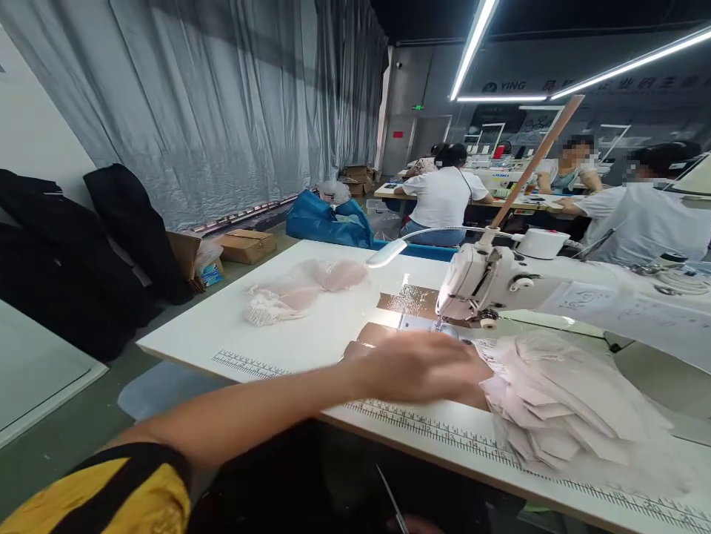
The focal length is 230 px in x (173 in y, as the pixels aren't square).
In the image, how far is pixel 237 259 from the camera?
71.24 inches

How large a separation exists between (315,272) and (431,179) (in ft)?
3.76

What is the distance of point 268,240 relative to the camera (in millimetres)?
2076

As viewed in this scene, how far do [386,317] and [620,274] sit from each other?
1.038 feet

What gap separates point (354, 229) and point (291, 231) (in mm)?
210

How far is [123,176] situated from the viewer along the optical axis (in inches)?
38.99

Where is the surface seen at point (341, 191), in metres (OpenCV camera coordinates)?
(-0.223, -1.499, 3.467)

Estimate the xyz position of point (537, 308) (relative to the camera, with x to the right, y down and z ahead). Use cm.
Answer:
(21.8, 6.5, 29.0)

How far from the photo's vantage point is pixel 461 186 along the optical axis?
1.28 meters

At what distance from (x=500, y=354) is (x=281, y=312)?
0.36 metres

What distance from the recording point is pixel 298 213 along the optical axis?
0.78 meters

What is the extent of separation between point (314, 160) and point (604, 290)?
3808mm

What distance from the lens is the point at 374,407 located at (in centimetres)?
29.5

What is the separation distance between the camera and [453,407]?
293 mm

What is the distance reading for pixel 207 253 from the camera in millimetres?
1531

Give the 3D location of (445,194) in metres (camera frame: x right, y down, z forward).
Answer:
(0.488, -0.530, 1.297)

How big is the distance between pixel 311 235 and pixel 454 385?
25.25 inches

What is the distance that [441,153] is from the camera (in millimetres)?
1358
